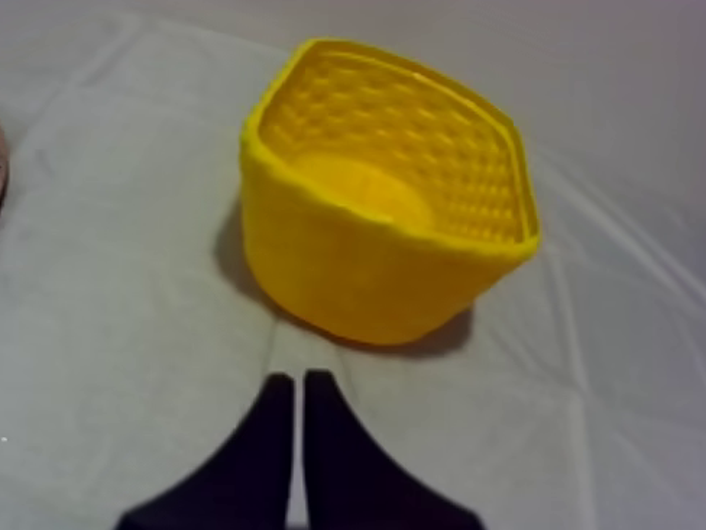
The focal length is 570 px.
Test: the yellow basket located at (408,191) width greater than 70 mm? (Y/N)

Y.

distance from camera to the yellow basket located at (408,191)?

0.47 m.

